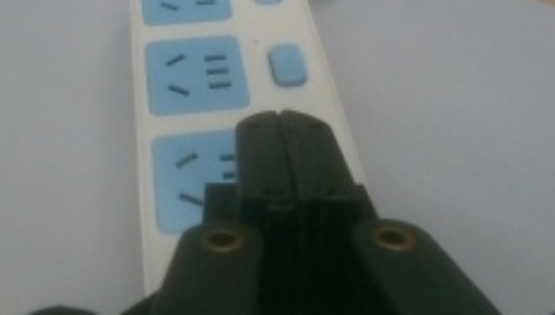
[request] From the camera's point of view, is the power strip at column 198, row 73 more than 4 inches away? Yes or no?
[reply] yes
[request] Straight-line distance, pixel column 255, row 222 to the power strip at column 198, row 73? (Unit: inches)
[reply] Somewhere around 4.3 inches.
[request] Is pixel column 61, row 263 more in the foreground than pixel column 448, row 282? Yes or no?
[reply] no
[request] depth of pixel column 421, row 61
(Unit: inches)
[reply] Looks like 9.3 inches.
